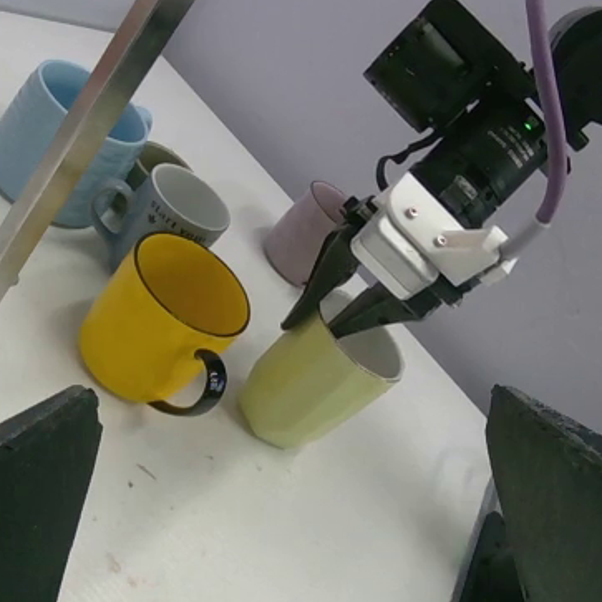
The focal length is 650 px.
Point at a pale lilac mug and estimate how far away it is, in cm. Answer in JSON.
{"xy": [296, 239], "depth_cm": 66.8}
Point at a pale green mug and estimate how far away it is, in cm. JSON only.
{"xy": [314, 380], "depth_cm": 44.7}
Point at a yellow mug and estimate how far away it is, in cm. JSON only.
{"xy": [173, 325], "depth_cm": 38.6}
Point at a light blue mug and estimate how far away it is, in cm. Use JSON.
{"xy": [22, 135], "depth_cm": 46.0}
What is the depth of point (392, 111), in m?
0.802
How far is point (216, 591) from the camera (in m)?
0.383
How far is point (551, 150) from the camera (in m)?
0.343
